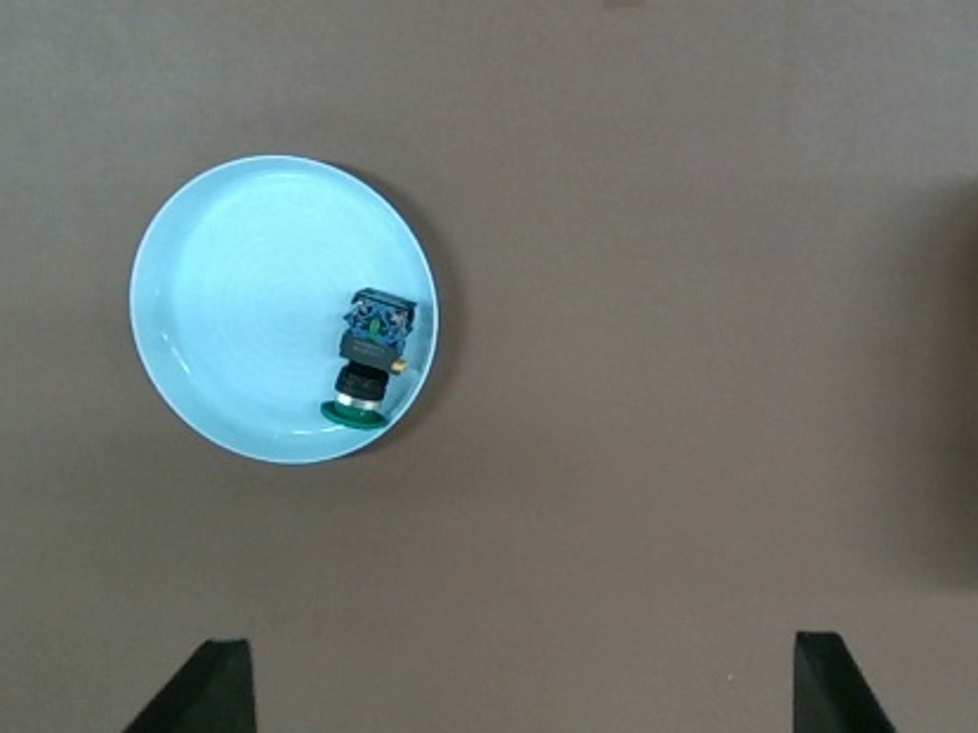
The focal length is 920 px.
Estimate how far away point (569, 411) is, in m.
0.557
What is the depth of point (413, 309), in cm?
53.2
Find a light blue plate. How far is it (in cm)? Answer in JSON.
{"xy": [253, 262], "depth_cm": 54.8}
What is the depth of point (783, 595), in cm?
57.0
